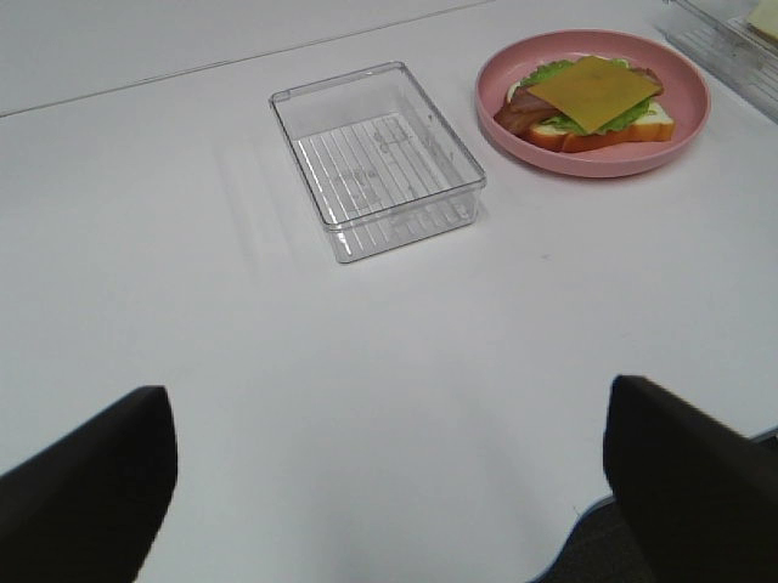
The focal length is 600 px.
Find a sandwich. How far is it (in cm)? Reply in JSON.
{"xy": [592, 102], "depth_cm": 53.6}
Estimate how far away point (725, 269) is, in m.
0.451
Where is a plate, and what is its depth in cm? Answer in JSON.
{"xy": [685, 97], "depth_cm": 56.2}
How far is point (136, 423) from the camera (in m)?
0.103
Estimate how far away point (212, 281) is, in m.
0.472
